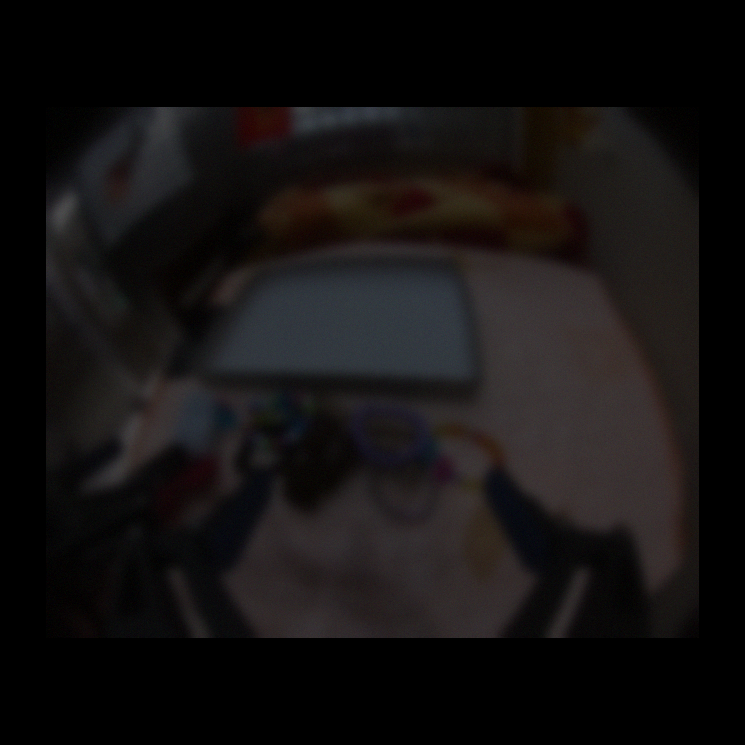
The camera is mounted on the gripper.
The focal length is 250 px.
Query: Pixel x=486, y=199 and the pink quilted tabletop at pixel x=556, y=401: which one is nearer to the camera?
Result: The pink quilted tabletop at pixel x=556, y=401 is closer.
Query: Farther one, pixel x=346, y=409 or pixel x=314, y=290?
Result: Pixel x=314, y=290 is the farther one.
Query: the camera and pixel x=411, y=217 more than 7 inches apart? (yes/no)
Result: Yes.
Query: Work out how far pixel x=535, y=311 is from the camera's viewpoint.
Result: Looks like 12.0 inches.
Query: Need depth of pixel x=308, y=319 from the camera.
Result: I'd estimate 12.6 inches.
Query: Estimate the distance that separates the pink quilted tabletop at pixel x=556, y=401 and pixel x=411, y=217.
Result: That's roughly 14.4 inches.
